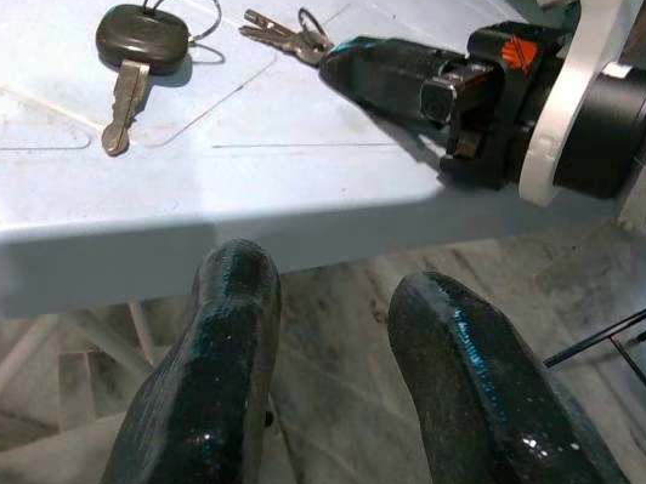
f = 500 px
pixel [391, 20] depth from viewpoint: 0.34 metres
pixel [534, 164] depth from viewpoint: 0.18 metres
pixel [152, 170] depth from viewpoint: 0.16 metres
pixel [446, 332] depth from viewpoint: 0.07 metres
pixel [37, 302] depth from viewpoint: 0.14 metres
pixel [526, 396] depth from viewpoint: 0.06 metres
